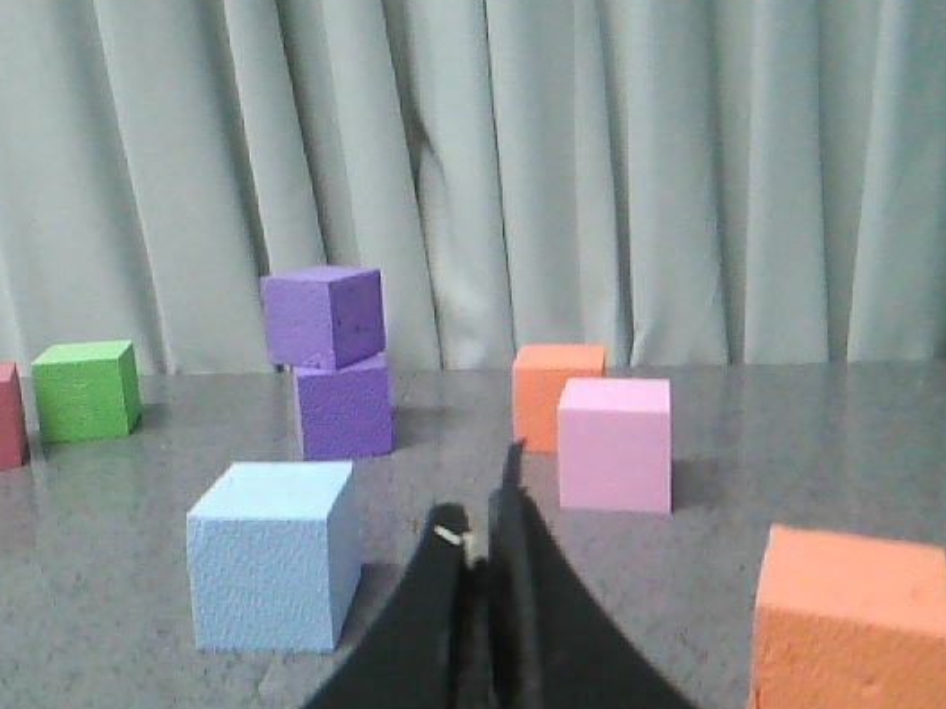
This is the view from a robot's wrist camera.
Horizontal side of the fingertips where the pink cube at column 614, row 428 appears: right
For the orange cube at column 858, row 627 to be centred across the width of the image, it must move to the left.
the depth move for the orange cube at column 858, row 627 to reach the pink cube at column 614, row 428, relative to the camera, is farther
